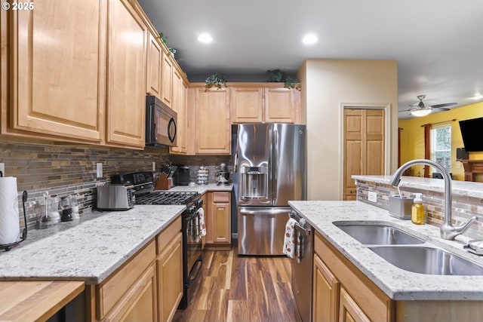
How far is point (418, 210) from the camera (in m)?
1.375
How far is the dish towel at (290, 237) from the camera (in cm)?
183.8
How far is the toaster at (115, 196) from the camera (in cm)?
175.0
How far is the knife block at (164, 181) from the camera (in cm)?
303.9
